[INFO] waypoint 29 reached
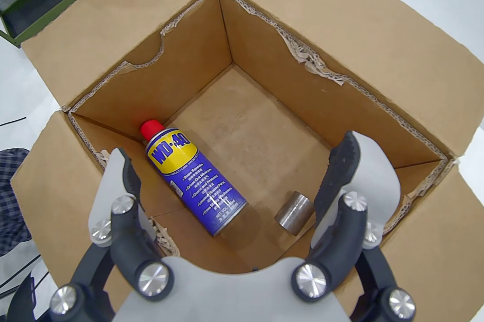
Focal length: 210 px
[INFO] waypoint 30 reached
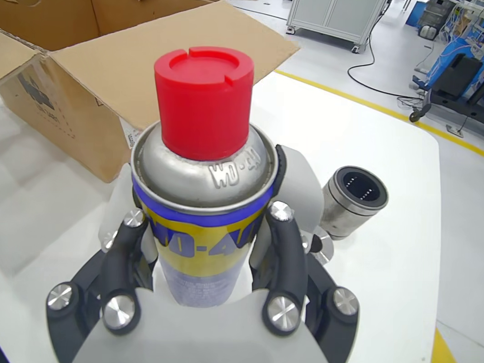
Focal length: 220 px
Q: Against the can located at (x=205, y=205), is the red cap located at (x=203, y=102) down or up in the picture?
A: Up.
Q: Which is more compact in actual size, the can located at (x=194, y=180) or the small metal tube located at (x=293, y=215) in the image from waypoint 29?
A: The small metal tube.
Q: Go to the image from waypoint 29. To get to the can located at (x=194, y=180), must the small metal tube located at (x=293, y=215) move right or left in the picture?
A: Left.
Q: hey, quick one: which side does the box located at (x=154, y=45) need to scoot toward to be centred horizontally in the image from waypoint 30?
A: Right.
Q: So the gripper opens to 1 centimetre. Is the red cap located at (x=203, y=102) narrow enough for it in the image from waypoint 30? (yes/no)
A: No.
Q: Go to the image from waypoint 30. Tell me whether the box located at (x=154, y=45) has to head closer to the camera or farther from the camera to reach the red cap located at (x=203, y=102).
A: Closer.
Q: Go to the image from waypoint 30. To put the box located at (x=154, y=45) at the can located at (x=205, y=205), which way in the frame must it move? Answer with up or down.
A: Down.
